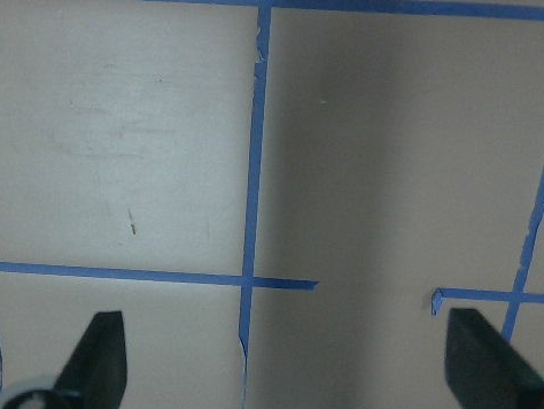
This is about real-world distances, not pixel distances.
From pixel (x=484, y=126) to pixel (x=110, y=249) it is 32.9 centimetres.
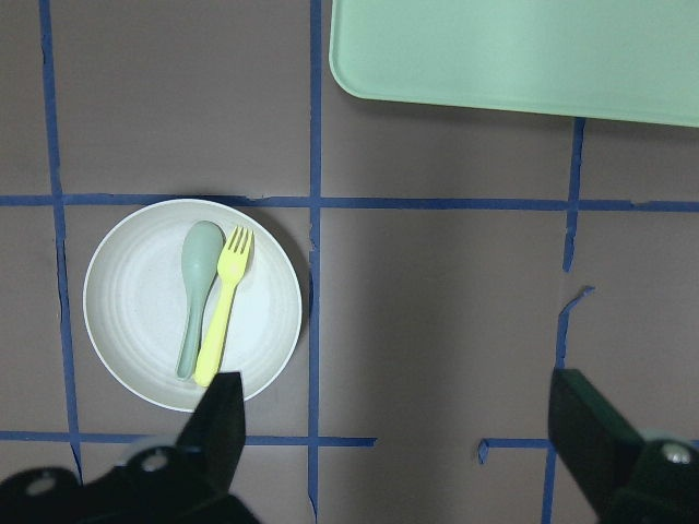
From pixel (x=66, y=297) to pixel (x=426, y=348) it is 34.8 centimetres.
